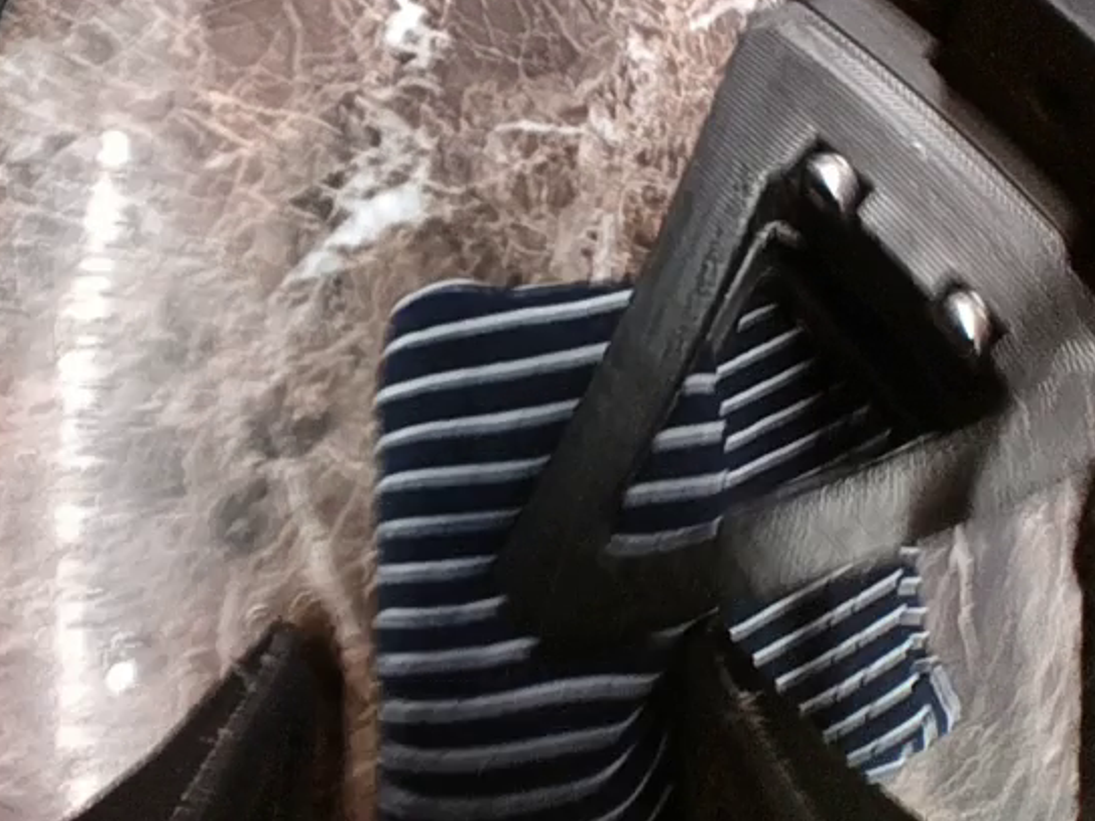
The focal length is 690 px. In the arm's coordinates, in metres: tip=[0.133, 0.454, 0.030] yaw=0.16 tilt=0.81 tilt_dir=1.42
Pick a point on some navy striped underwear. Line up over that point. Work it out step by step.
Navy striped underwear: pixel (499, 733)
Spot straight below the gripper: (490, 691)
Gap right in the picture ≈ -0.002 m
Gap up in the picture ≈ -0.003 m
Picture right, in the arm's axes = (cos(yaw), sin(yaw)) = (cos(0.16), sin(0.16)) = (0.987, 0.159)
Picture up, in the arm's axes = (-sin(yaw), cos(yaw)) = (-0.159, 0.987)
Move = gap right · picture right + gap up · picture up = -0.002 · (0.987, 0.159) + (-0.003) · (-0.159, 0.987) = (-0.001, -0.003) m
Target = tip + move = (0.133, 0.454) + (-0.001, -0.003) = (0.132, 0.451) m
Length of the move = √((-0.001)² + (-0.003)²) = 0.003 m
Lined up before moving (within 0.02 m)? 0.003 < 0.02, so yes
